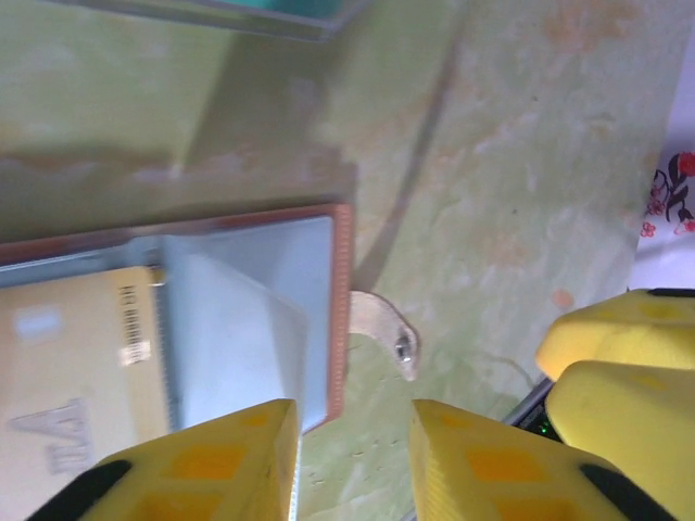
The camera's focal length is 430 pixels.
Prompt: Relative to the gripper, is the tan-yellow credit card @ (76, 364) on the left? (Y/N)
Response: Y

